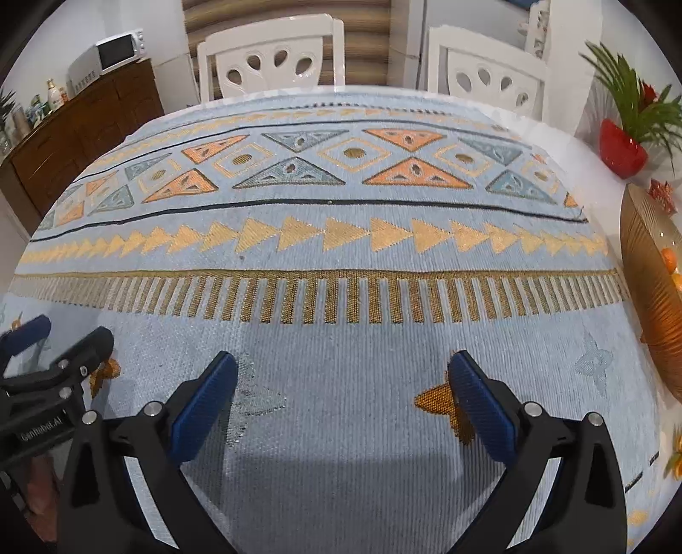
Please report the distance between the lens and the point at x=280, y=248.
I'd say 14.8 cm.
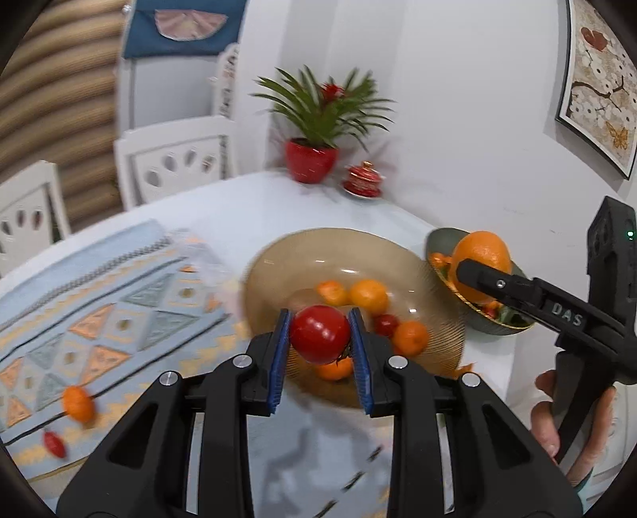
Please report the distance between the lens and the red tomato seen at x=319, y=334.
I'd say 10.2 cm.
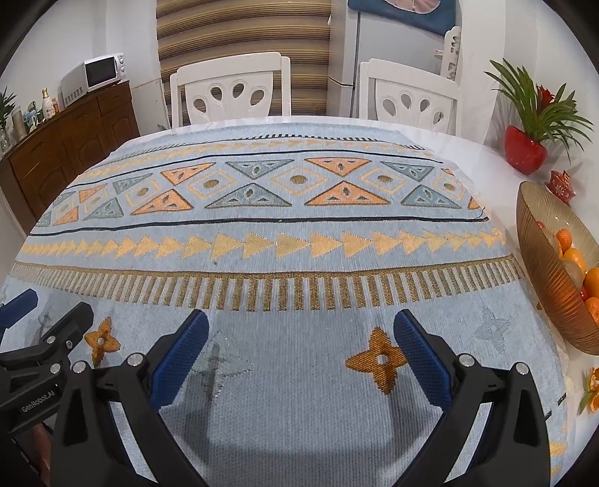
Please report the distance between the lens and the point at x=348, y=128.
I'd say 39.7 cm.
